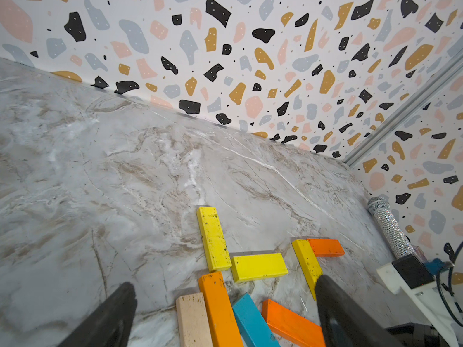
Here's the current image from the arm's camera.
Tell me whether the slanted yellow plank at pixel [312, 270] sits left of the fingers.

No.

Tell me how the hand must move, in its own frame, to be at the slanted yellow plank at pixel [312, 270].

15.3cm right, 18.1cm down, 16.1cm forward.

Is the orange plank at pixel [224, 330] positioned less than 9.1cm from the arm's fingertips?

No.

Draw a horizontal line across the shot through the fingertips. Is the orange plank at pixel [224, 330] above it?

No.

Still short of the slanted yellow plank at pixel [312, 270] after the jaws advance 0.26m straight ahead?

No.

